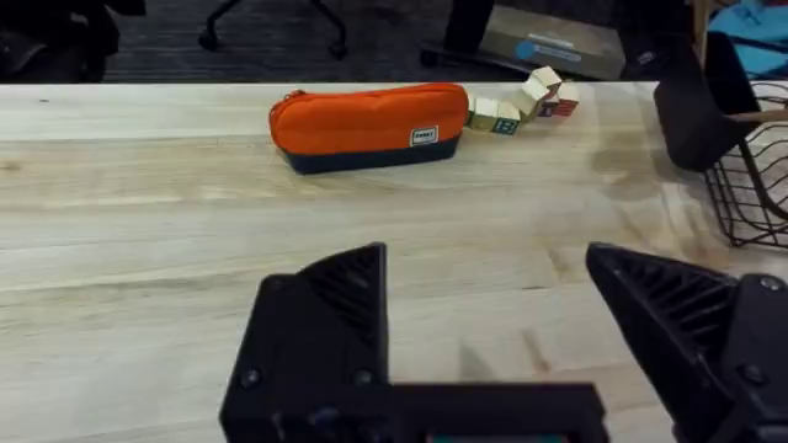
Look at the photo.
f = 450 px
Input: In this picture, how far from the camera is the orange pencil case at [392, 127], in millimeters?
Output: 509 millimeters.
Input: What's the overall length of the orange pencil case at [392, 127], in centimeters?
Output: 22.7 centimeters.
